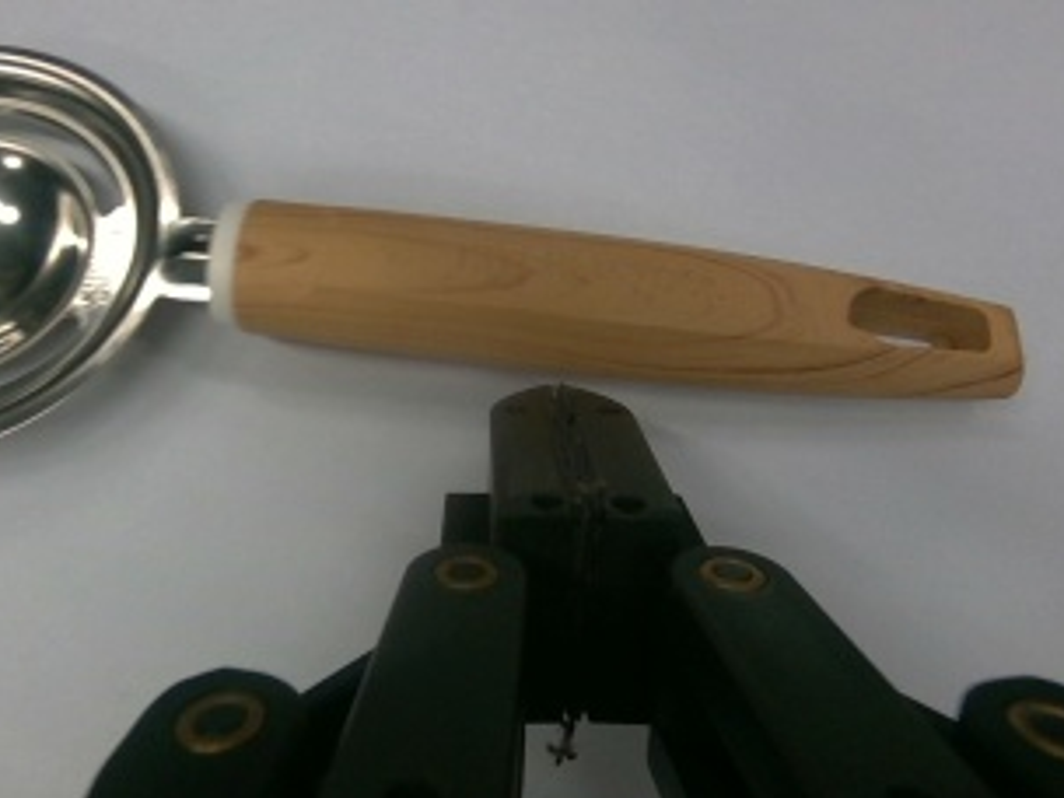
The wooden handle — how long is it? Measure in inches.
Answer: 5.6 inches
